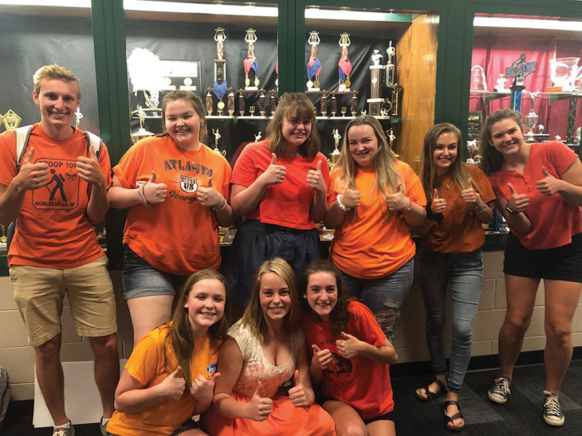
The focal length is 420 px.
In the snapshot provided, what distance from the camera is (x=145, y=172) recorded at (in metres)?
1.85

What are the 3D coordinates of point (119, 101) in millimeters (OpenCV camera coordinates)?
(-860, -586, 2111)

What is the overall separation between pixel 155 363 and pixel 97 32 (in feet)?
5.21

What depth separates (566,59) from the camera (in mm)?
2959

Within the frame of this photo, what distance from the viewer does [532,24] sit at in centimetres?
276

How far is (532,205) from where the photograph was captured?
2168 millimetres

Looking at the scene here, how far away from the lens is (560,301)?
212 centimetres

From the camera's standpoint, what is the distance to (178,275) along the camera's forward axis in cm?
192

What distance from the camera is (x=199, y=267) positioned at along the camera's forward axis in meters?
1.90

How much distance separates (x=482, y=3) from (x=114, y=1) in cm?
202

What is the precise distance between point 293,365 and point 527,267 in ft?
4.48

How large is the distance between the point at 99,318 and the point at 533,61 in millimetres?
3274

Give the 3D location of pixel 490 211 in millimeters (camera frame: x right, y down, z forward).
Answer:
(1035, -34, 2188)

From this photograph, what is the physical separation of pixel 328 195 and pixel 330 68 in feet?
4.76

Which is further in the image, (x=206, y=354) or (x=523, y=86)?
(x=523, y=86)

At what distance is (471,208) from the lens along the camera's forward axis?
2164mm

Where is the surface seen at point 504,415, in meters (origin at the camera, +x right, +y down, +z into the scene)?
(1.13, 1.05, 2.24)

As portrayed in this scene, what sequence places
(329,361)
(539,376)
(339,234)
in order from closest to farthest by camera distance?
(329,361) → (339,234) → (539,376)

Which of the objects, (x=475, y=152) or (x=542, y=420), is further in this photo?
(x=475, y=152)

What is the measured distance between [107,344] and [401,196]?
4.94 ft

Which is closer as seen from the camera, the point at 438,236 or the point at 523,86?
the point at 438,236

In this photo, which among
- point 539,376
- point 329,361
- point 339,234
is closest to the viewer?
point 329,361

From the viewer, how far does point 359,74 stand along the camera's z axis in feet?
10.3
